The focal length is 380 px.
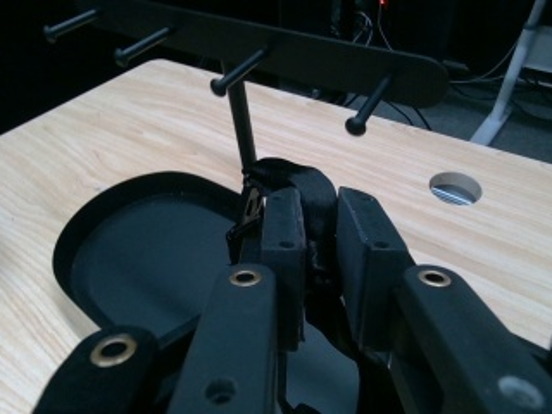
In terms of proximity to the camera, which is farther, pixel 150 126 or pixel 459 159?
pixel 150 126

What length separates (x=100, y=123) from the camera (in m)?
0.52

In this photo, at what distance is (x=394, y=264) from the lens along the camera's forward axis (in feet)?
0.24

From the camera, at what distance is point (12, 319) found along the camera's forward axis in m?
0.31

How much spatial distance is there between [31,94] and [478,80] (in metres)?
1.71

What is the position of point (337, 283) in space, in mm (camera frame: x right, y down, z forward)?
(16, 20, 95)

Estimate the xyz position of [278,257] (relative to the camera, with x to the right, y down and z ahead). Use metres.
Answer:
(0.001, 0.010, 0.077)

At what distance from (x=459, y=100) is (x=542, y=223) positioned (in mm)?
1492

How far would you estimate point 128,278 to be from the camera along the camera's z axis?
32.3 cm

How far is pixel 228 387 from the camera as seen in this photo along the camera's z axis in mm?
50

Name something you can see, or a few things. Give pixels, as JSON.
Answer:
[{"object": "black strap", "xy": [302, 185]}]

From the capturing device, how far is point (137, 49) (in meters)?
0.20

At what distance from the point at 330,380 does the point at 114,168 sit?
1.110 ft

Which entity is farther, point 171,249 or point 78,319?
point 171,249

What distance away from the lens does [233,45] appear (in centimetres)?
20.4

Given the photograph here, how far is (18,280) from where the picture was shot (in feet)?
1.10

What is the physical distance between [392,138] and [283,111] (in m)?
0.15

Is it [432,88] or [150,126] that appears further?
[150,126]
